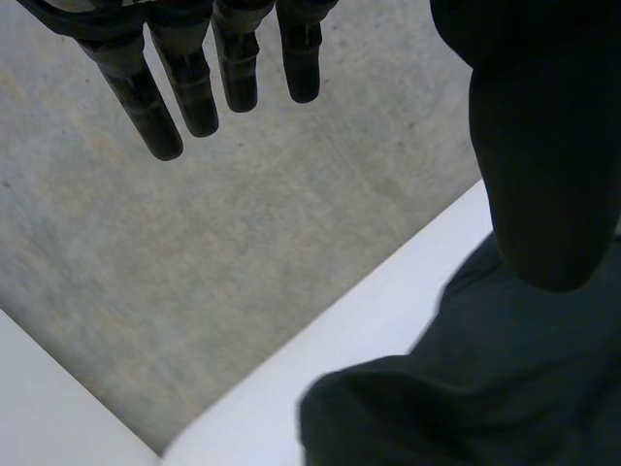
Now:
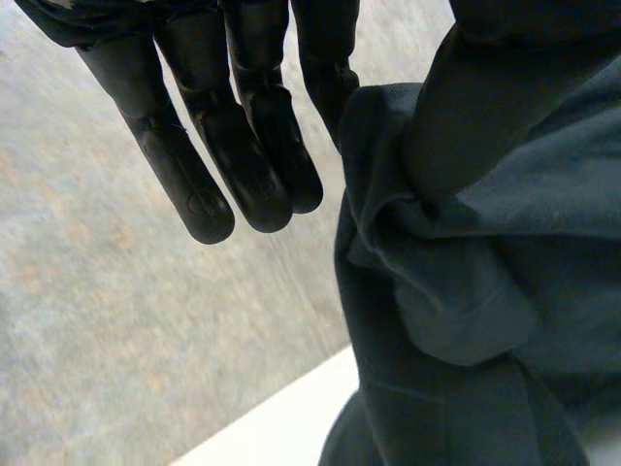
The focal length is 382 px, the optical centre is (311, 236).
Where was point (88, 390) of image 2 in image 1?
[156, 306]
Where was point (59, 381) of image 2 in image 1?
[126, 300]
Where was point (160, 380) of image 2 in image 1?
[226, 288]
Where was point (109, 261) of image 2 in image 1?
[144, 169]
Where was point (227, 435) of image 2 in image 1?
[306, 335]
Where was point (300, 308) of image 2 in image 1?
[360, 193]
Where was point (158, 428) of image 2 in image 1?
[234, 336]
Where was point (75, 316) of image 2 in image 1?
[124, 232]
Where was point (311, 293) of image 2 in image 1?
[371, 175]
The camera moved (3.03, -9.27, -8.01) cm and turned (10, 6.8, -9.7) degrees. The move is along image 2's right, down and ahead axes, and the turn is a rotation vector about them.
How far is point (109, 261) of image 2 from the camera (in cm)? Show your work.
Same point in image 1: (144, 169)
Lens distortion: small
Corrected for the turn = (144, 169) rotated by (-10, -6.8, 9.7) degrees = (100, 202)
Disparity in y = 202 - 261 = -59 px
Pixels from centre = 202 - 236 = -34 px
Depth = (focal length * move down - pixels from centre * move ahead) / disparity = (382 * (-9.27) - (-34) * (-8.01)) / (-59) = (-3541.14 - 272.34) / (-59) = -3813.48 / (-59) = 64.6 cm
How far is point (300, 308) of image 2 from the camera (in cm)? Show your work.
Same point in image 1: (360, 193)
Lens distortion: small
Corrected for the turn = (360, 193) rotated by (-10, -6.8, 9.7) degrees = (315, 265)
Disparity in y = 265 - 308 = -43 px
Pixels from centre = 265 - 236 = 29 px
Depth = (focal length * move down - pixels from centre * move ahead) / disparity = (382 * (-9.27) - 29 * (-8.01)) / (-43) = (-3541.14 - (-232.29)) / (-43) = -3308.85 / (-43) = 77.0 cm
